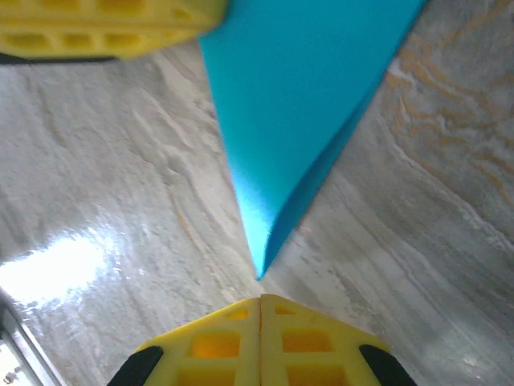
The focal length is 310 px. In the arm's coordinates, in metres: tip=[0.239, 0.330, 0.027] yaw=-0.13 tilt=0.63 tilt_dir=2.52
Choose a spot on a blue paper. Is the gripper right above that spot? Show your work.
Blue paper: pixel (297, 67)
Spot straight below the gripper: (280, 296)
Offset right in the picture ~ 0.009 m
Offset up in the picture ~ 0.070 m
Picture right, in the arm's axes = (cos(yaw), sin(yaw)) = (cos(-0.13), sin(-0.13)) = (0.992, -0.130)
Picture up, in the arm's axes = (-sin(yaw), cos(yaw)) = (0.130, 0.992)
Move = offset right * picture right + offset up * picture up = 0.009 * (0.992, -0.130) + 0.070 * (0.130, 0.992) = (0.018, 0.068) m
Target = tip + move = (0.239, 0.330) + (0.018, 0.068) = (0.257, 0.398) m
Distance to move = sqrt(0.018**2 + 0.068**2) = 0.070 m
Lined up (within 0.02 m)? 0.070 >= 0.02, so no
